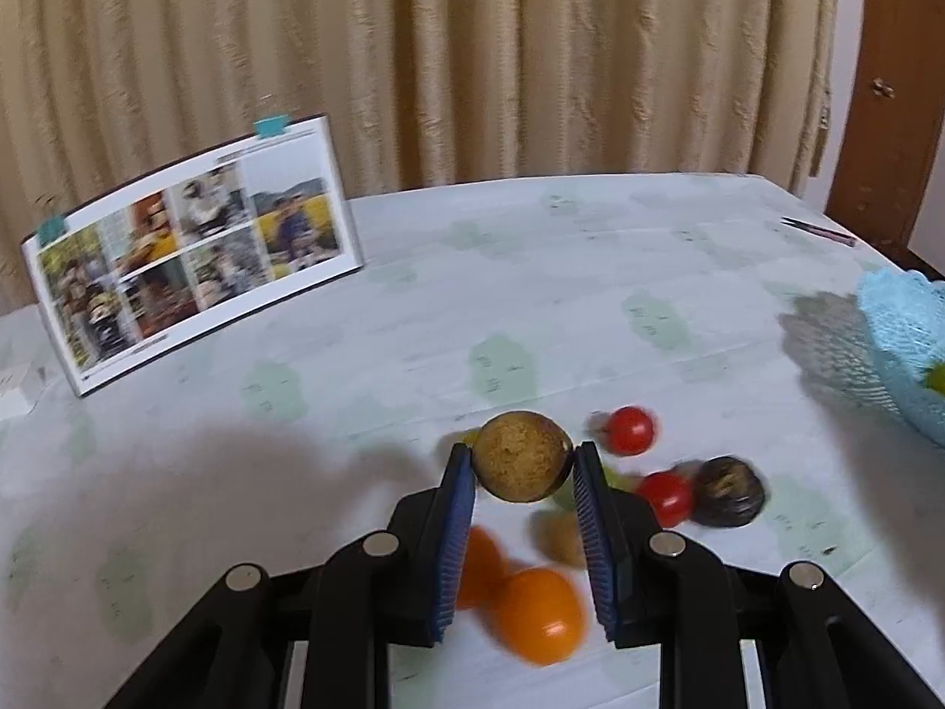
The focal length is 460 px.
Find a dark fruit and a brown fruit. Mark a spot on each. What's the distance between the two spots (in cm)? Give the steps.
Dark fruit: pixel (730, 491), depth ≈ 19.6 cm
Brown fruit: pixel (522, 457), depth ≈ 11.3 cm
Gap in the image plane ≈ 10.8 cm
Depth gap = 19.6 − 11.3 = 8.3 cm
Straight-line distance = √(gap in the image plane² + depth gap²) = √(10.8² + 8.3²) = 13.6 cm
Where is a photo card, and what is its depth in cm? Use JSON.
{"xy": [191, 252], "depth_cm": 29.6}
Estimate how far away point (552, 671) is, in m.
0.152
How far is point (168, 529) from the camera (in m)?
0.185
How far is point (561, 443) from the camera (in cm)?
11.9
